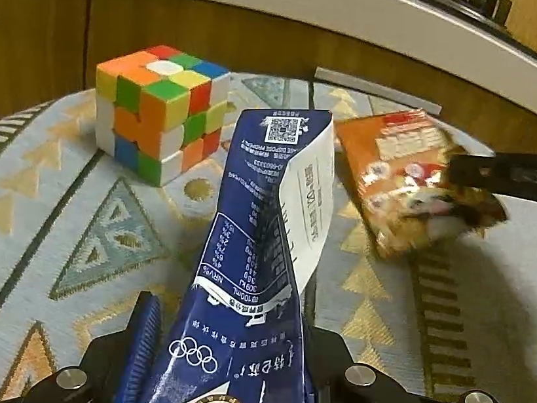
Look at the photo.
<question>Working right-to-left across the frame, which of the orange snack wrapper and the puzzle cube seen at x=161, y=100 gets handled last, the orange snack wrapper or the puzzle cube seen at x=161, y=100?</question>
<answer>The puzzle cube.</answer>
<question>Panning which way, left or right, would be a mistake if you want the puzzle cube seen at x=161, y=100 centred in the shot?</question>
<answer>Right.</answer>
<question>Is the orange snack wrapper lost if only the left half of the frame is kept?</question>
<answer>Yes.</answer>
